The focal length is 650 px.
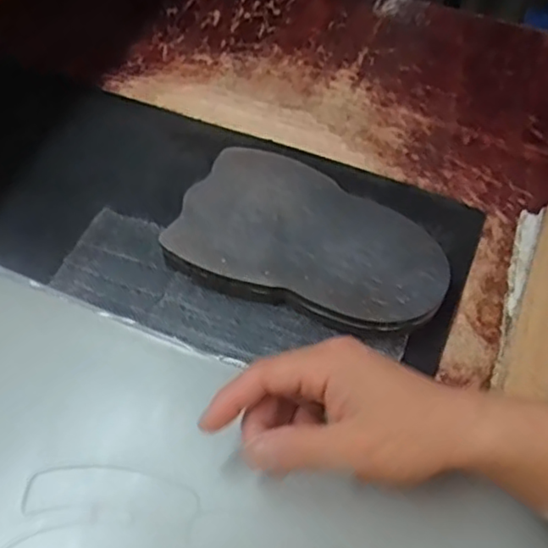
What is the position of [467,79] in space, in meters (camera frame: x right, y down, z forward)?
(0.174, -0.175, 0.585)

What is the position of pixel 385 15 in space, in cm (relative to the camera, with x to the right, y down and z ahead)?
(10.8, -24.9, 63.1)

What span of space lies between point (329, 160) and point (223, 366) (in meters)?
0.225

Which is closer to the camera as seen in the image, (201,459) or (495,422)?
(495,422)

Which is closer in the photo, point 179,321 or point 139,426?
point 139,426

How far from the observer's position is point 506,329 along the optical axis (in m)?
0.435

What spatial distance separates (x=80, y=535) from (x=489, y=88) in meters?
0.484

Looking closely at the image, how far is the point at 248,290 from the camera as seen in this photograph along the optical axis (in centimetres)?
42.9

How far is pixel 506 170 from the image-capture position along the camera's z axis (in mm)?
520

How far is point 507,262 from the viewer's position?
0.471 m

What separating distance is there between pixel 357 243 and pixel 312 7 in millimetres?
316

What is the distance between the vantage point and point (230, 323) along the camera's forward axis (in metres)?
0.430

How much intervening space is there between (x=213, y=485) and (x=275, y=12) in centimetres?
47.7

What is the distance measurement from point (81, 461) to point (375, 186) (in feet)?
0.939

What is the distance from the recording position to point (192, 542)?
316 mm

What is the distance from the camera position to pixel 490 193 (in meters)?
0.509

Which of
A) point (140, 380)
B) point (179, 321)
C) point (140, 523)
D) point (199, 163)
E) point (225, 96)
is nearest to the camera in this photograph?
point (140, 523)

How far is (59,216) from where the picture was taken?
1.564 ft

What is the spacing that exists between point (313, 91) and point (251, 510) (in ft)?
1.237

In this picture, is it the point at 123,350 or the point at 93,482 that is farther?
the point at 123,350

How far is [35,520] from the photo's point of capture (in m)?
0.323

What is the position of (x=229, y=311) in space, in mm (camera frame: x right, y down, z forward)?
(-30, 25, 435)

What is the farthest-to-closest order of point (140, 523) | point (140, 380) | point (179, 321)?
point (179, 321) > point (140, 380) > point (140, 523)
